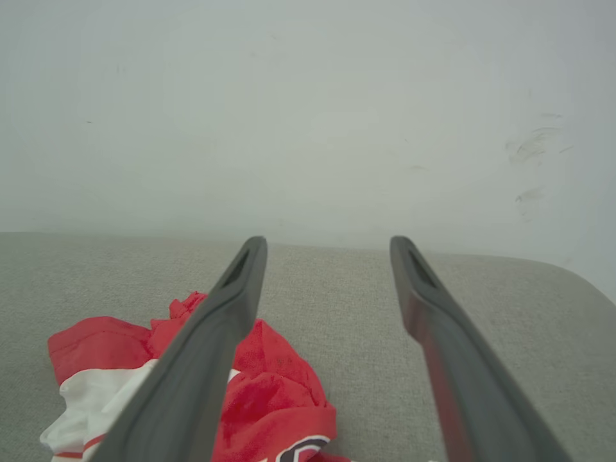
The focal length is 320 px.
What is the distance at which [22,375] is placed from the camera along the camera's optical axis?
0.951 feet

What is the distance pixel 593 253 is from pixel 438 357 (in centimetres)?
75.7

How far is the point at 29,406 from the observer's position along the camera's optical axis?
10.38 inches

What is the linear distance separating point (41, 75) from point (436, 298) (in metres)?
0.84

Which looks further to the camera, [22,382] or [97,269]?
[97,269]

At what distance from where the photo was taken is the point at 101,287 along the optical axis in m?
0.40

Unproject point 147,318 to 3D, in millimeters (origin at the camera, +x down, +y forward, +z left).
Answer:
(95, 347, 174)

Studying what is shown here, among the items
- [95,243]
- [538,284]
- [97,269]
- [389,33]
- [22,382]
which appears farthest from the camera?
[95,243]

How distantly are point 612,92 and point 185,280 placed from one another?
0.72 metres

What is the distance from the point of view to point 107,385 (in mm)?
255

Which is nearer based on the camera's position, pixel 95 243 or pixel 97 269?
pixel 97 269

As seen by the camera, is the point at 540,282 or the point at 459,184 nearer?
the point at 540,282

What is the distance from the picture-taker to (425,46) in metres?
0.48

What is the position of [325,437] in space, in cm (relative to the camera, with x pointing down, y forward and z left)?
(12.0, 17.9, -1.0)

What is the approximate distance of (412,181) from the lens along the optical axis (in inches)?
23.05

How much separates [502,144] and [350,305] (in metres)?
0.42

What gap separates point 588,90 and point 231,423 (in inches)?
26.45

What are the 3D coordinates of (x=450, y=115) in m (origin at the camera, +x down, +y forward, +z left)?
(-0.200, 0.521, -0.247)

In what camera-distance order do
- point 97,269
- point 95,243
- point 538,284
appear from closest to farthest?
point 538,284 → point 97,269 → point 95,243

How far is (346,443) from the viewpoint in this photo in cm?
22.4

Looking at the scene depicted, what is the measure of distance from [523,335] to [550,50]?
450mm

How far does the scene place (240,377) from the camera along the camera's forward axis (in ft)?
0.75

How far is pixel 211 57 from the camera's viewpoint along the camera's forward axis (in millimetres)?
547
